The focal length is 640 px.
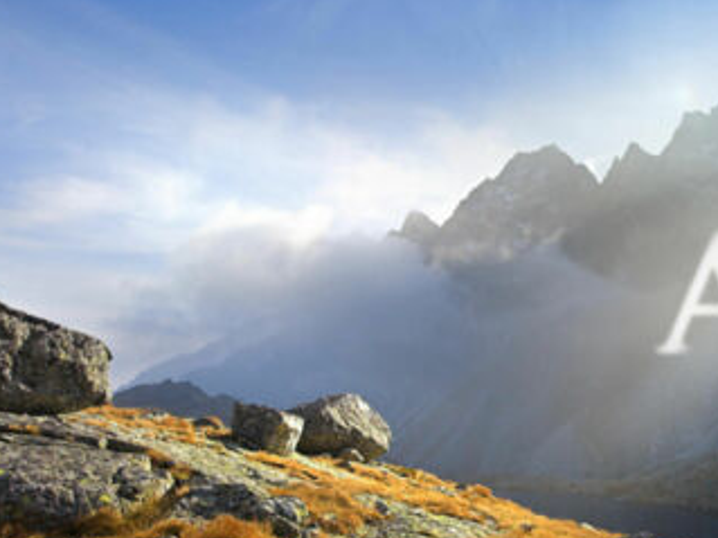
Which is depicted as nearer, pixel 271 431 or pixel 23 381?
pixel 23 381

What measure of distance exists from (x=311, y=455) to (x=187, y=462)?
15.6m

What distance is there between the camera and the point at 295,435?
3482 cm

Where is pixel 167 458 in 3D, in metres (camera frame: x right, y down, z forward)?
(-5.89, 6.42, 22.81)

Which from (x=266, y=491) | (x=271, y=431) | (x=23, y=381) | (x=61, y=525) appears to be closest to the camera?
(x=61, y=525)

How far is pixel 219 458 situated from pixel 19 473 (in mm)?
8200

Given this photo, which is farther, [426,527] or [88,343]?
[88,343]

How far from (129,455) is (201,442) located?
6874mm

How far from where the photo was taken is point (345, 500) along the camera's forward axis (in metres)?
23.9

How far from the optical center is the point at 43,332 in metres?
28.1

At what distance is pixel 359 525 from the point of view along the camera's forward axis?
22.1m

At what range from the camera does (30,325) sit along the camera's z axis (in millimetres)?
28323

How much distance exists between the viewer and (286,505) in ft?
66.2

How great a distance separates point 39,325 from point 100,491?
10921 millimetres

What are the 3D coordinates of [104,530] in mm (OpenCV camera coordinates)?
(-6306, 7006, 18355)

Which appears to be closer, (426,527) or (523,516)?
(426,527)

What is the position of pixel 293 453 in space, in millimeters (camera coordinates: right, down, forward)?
(-2947, 9855, 34528)

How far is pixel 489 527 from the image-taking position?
27.5 meters

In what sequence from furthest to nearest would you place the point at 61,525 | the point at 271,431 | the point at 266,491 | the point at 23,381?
the point at 271,431 → the point at 23,381 → the point at 266,491 → the point at 61,525

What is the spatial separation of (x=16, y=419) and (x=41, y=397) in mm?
2884

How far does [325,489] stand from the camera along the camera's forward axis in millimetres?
24816

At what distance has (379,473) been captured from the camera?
3424 centimetres

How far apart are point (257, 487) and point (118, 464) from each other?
14.4ft
